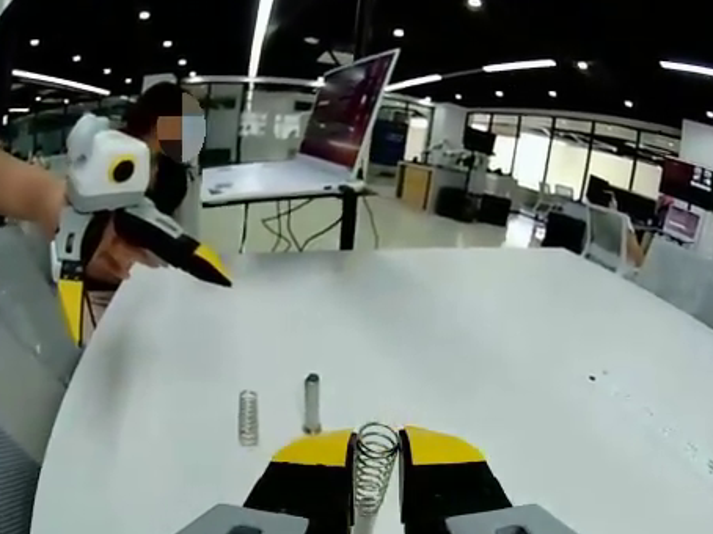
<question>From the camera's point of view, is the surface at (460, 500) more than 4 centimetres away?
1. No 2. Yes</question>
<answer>2</answer>
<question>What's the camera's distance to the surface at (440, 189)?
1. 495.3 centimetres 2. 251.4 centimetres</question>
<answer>1</answer>
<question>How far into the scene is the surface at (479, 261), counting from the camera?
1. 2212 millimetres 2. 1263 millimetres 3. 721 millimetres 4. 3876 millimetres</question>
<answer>3</answer>
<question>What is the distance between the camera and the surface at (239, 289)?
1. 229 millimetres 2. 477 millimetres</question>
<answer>2</answer>
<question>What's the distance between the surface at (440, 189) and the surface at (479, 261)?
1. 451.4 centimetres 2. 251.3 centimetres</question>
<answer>1</answer>
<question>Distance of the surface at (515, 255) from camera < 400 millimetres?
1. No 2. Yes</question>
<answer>1</answer>
